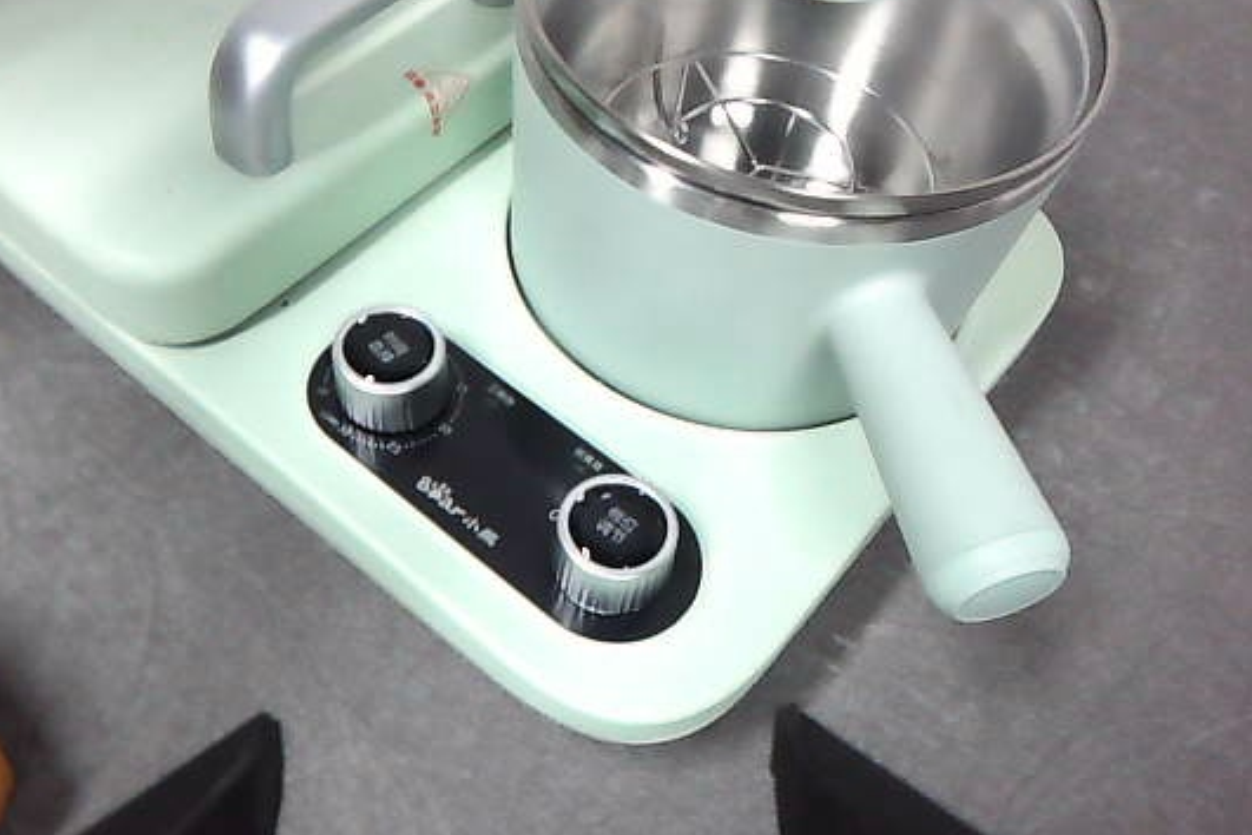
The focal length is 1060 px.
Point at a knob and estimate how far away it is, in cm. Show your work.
Location: (618, 529)
Opposite edges: (617, 475), (617, 614)
Size in pixels = 614 - 475 = 139 px
Real size: about 3.8 cm
Depth = focal length * real size / size in pixels = 1060 * 3.8 / 139 = 29.0 cm
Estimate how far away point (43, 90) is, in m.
0.337
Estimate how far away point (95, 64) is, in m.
0.343
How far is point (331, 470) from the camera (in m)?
0.310
